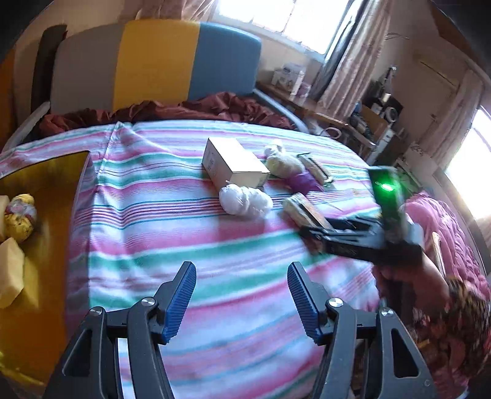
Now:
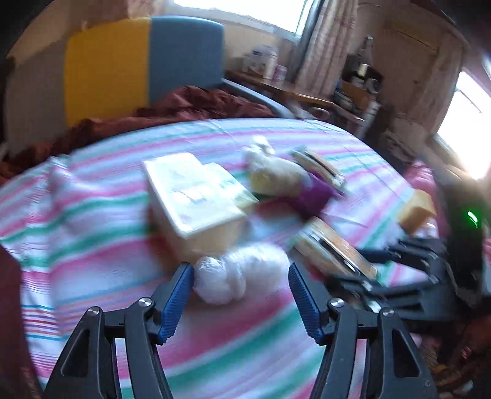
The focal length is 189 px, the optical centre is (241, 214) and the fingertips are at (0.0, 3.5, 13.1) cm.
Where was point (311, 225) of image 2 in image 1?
[295, 195]
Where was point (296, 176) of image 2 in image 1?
[297, 167]
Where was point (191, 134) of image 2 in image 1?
[229, 130]
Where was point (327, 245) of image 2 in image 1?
[303, 208]
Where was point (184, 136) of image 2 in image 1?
[224, 130]
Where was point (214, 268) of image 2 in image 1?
[233, 191]
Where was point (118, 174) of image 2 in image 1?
[180, 143]
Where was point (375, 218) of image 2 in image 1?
[353, 210]
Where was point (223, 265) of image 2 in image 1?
[239, 190]
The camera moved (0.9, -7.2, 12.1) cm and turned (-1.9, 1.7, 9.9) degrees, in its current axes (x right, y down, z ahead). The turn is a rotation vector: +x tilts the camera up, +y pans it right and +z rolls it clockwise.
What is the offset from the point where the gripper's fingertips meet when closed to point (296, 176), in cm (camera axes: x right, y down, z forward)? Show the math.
In image 1: (297, 167)
Lens distortion: too large to triangulate
Estimated depth ≈ 21.9 cm
Right of the camera ≈ 6.8 cm
Down from the camera ≈ -4.6 cm
Offset = (right, down, depth) − fingertips = (6.8, -4.6, 21.9) − (0.0, 3.5, 13.1) = (6.8, -8.1, 8.8) cm
Between the fingers? no
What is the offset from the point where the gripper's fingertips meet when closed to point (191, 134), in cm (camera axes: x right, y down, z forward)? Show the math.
In image 1: (229, 130)
Lens distortion: too large to triangulate
Estimated depth ≈ 30.6 cm
Right of the camera ≈ -8.8 cm
Down from the camera ≈ -14.1 cm
Offset = (right, down, depth) − fingertips = (-8.8, -14.1, 30.6) − (0.0, 3.5, 13.1) = (-8.8, -17.6, 17.5) cm
Between the fingers? no
